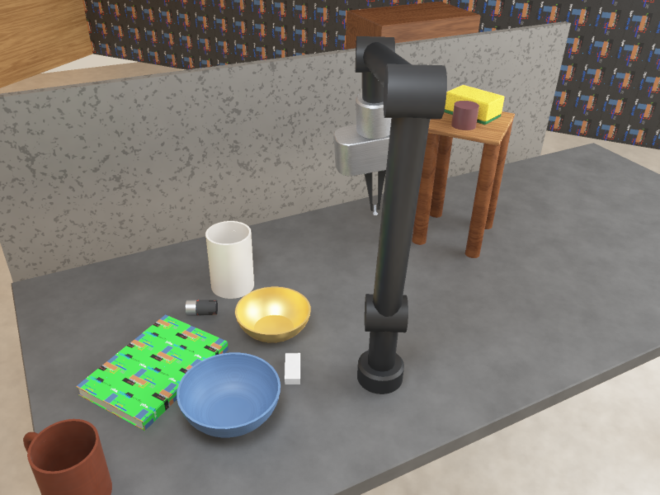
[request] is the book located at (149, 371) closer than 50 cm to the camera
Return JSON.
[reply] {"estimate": false}
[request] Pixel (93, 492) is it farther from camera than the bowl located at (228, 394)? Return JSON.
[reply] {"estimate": false}
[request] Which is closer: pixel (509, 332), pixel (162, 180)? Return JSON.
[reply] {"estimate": "pixel (509, 332)"}
